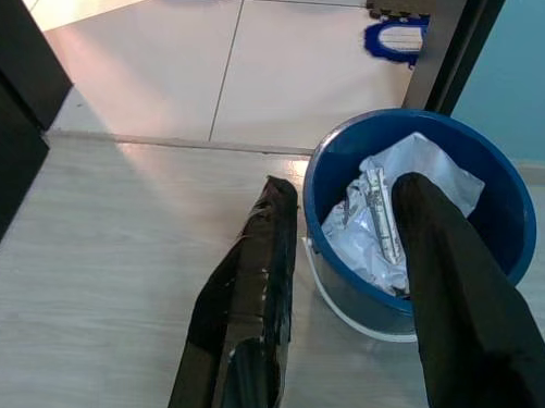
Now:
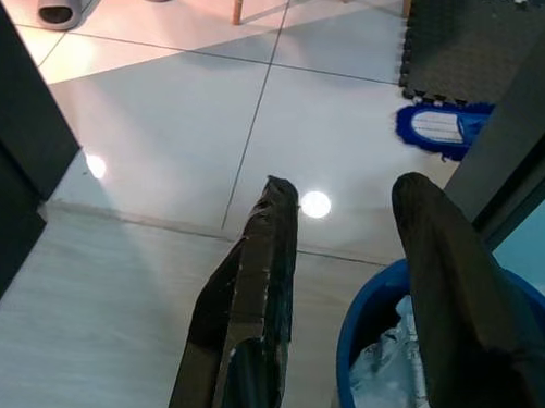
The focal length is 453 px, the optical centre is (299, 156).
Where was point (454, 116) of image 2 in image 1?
[418, 29]
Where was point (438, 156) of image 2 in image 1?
[405, 65]
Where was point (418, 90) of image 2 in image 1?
[384, 10]
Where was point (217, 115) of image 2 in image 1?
[196, 47]
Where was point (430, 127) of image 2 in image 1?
[396, 40]
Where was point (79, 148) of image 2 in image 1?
[72, 85]
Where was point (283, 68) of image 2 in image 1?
[255, 1]
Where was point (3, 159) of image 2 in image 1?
[2, 84]
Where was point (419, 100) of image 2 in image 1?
[385, 18]
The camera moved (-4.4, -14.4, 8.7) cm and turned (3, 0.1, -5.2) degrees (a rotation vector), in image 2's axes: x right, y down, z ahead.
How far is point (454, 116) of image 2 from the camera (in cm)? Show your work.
In image 1: (418, 29)
Lens distortion: small
Corrected for the turn = (418, 29) rotated by (-3, -0.1, 5.2) degrees = (425, 65)
Disparity in y = 65 − 116 = -51 px
Pixels from centre = 65 − 156 = -91 px
Depth = (focal length × move down − pixels from centre × move ahead) ÷ disparity = (453 × (-14.4) − (-91) × 8.7) ÷ (-51) = (-6523.2 − (-791.7)) ÷ (-51) = -5731.5 ÷ (-51) = 112.4 cm
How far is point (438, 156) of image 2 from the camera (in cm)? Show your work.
In image 1: (405, 65)
Lens distortion: small
Corrected for the turn = (405, 65) rotated by (-3, -0.1, 5.2) degrees = (410, 99)
Disparity in y = 99 − 156 = -57 px
Pixels from centre = 99 − 156 = -57 px
Depth = (focal length × move down − pixels from centre × move ahead) ÷ disparity = (453 × (-14.4) − (-57) × 8.7) ÷ (-57) = (-6523.2 − (-495.9)) ÷ (-57) = -6027.3 ÷ (-57) = 105.7 cm
